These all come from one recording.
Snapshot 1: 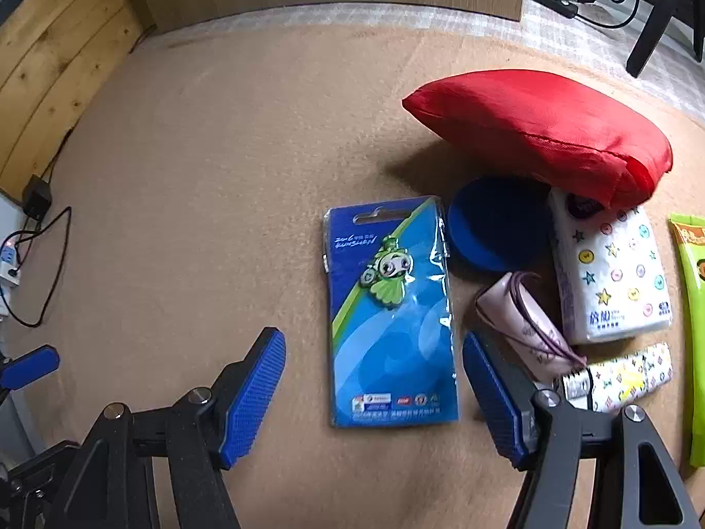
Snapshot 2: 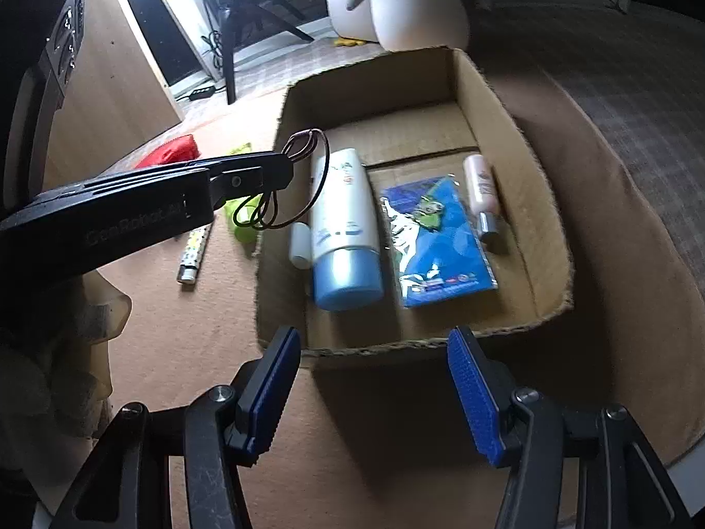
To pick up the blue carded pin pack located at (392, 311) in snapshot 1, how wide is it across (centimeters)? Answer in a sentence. I'd say 5.6 cm.
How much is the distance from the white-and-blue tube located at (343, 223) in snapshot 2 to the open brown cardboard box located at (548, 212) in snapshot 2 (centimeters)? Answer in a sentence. My estimate is 12.9 cm.
